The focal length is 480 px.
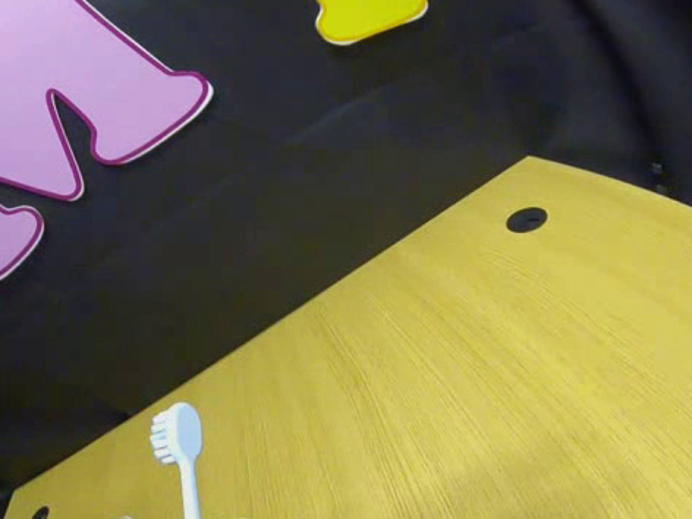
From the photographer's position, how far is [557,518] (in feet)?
0.761

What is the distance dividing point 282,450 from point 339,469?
7.9 centimetres

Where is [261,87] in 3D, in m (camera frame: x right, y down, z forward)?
(-0.075, -0.217, 0.485)

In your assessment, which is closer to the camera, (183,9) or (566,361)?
(566,361)

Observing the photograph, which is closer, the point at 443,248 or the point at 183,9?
the point at 183,9

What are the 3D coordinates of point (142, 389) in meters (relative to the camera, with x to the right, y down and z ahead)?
(-0.275, 0.199, 0.577)

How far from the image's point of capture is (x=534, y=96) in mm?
621

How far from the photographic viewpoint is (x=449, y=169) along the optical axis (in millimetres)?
622

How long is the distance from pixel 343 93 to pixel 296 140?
0.287ft

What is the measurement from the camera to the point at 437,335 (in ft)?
1.468

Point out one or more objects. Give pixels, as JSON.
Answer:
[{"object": "toothbrush", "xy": [183, 488]}]

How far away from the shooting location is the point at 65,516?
0.459m

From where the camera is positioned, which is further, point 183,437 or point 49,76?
point 49,76

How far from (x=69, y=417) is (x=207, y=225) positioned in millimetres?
374

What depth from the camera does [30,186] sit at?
1.356 ft

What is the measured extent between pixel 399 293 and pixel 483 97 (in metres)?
0.330

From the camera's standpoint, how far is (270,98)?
495 mm

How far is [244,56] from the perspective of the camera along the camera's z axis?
464 mm
